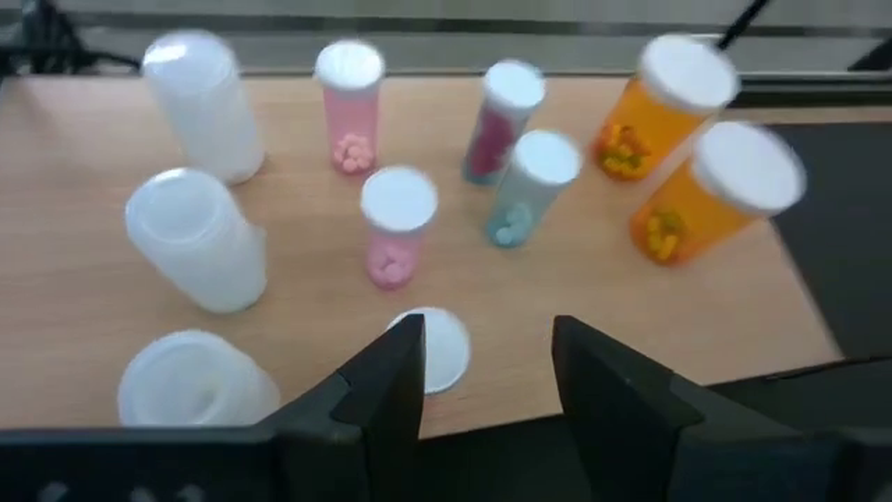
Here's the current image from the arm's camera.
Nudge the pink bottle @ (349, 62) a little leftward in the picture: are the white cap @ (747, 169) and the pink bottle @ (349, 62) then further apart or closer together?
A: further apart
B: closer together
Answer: A
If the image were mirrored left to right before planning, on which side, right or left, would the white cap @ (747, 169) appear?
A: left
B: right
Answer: A
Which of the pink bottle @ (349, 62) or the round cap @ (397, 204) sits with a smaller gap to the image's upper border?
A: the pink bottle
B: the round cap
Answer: A
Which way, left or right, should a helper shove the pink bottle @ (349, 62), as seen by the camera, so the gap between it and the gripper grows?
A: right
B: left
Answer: B
